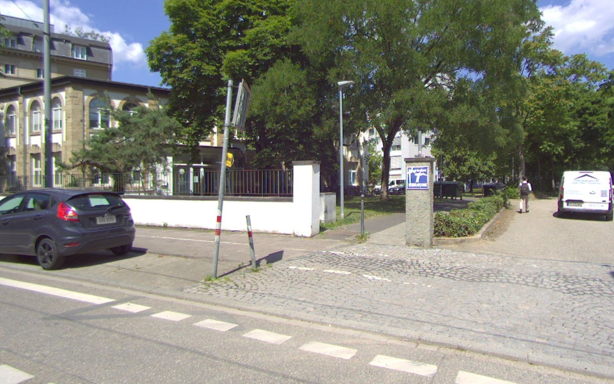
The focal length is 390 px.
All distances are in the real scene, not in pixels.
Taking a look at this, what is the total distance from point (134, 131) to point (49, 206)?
1502cm

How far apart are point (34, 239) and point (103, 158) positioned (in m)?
13.1

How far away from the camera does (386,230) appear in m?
10.6

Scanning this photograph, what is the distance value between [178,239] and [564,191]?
1505 cm

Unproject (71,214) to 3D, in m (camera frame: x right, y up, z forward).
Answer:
(-4.37, -0.40, 7.43)

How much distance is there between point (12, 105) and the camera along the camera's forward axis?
28.7 m

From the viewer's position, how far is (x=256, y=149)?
24.6 m

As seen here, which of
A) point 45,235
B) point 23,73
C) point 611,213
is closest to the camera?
point 45,235

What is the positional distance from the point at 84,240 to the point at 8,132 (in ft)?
94.5

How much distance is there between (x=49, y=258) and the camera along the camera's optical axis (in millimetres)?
7336

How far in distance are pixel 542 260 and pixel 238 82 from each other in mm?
6197

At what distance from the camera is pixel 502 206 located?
19478 millimetres

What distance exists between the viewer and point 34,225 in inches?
293

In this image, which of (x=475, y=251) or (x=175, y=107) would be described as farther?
(x=175, y=107)

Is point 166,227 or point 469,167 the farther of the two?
point 469,167

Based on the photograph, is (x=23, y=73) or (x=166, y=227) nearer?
(x=166, y=227)

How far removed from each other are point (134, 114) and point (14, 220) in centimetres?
1604

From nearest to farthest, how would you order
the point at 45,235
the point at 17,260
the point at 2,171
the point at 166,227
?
1. the point at 45,235
2. the point at 17,260
3. the point at 166,227
4. the point at 2,171

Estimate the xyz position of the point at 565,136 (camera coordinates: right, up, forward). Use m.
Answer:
(25.50, 5.26, 36.97)

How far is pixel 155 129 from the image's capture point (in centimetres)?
2085

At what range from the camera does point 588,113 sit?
3814cm

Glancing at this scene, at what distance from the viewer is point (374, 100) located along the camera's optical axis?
1554 cm

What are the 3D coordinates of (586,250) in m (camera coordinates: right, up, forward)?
(5.78, -1.16, 7.79)
